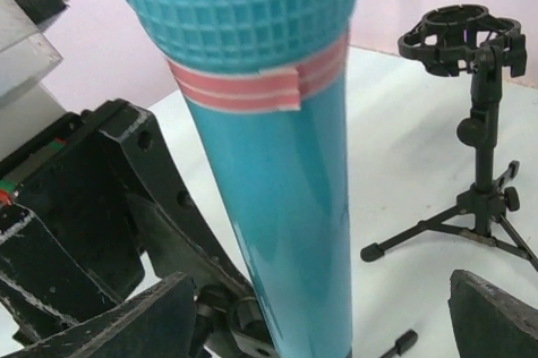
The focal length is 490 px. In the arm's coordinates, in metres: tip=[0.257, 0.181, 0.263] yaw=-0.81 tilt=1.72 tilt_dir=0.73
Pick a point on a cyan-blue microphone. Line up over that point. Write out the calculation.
Cyan-blue microphone: at (275, 178)
Going straight down, the gripper lands at: (321, 281)
Offset right in the image ≈ -0.001 m
Offset up in the image ≈ -0.010 m (measured parallel to the ground, though from here the point appears above the landing spot)
Image right, in the arm's axes = (cos(yaw), sin(yaw)) = (cos(-0.81), sin(-0.81)) = (0.689, -0.724)
Image up, in the arm's axes = (-sin(yaw), cos(yaw)) = (0.724, 0.689)
Move = offset right × image right + offset up × image up = -0.001 × (0.689, -0.724) + (-0.010) × (0.724, 0.689) = (-0.008, -0.006) m
New position = tip + move = (0.257, 0.181) + (-0.008, -0.006) = (0.249, 0.175) m
Distance to move = √((-0.008)² + (-0.006)²) = 0.010 m
Lined up before the move (within 0.02 m)? 0.010 < 0.02, so yes
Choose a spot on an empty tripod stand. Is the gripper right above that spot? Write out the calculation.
Empty tripod stand: at (479, 121)
Going straight down, the gripper lands at: (321, 281)
Offset right in the image ≈ 0.095 m
Offset up in the image ≈ 0.207 m
Image right, in the arm's axes = (cos(yaw), sin(yaw)) = (cos(-0.81), sin(-0.81)) = (0.689, -0.724)
Image up, in the arm's axes = (-sin(yaw), cos(yaw)) = (0.724, 0.689)
Move = offset right × image right + offset up × image up = 0.095 × (0.689, -0.724) + 0.207 × (0.724, 0.689) = (0.215, 0.074) m
New position = tip + move = (0.257, 0.181) + (0.215, 0.074) = (0.472, 0.255) m
Distance to move = √(0.215² + 0.074²) = 0.227 m
Lined up (within 0.02 m)? 0.227 ≥ 0.02, so no
